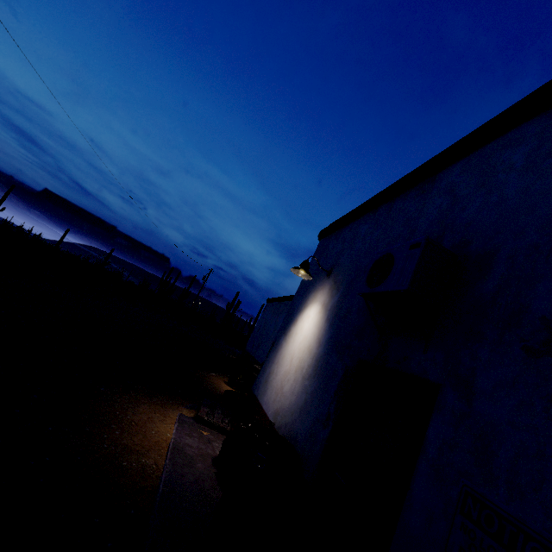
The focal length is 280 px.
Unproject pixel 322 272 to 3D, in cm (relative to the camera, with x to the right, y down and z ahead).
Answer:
(98, -8, 584)

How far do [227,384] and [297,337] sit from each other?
17.3ft

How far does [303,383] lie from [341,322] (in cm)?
110

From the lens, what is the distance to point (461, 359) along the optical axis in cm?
204

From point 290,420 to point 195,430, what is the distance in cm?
194

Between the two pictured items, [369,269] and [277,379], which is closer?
[369,269]

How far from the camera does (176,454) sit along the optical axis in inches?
151

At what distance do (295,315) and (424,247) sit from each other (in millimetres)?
3908

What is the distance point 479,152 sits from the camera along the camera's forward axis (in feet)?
9.93

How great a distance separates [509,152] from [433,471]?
112 inches

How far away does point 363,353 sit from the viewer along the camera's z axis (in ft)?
10.3

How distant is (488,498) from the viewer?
1.49 meters

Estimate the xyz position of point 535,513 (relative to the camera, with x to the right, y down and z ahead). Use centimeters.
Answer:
(123, 113, 131)

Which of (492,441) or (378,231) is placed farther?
(378,231)

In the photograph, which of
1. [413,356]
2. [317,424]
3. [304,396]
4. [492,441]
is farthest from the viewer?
[304,396]

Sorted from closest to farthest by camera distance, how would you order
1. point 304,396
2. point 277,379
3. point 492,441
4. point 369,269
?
point 492,441, point 369,269, point 304,396, point 277,379

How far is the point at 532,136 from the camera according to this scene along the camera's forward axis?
245 cm

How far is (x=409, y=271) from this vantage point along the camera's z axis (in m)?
2.40

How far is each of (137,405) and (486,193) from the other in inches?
225

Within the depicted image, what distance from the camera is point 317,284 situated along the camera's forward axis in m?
5.71

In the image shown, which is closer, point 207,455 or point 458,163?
point 458,163

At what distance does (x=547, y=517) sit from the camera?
1273 mm

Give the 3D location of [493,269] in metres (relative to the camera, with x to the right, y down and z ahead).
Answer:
(1.70, -0.05, 2.15)
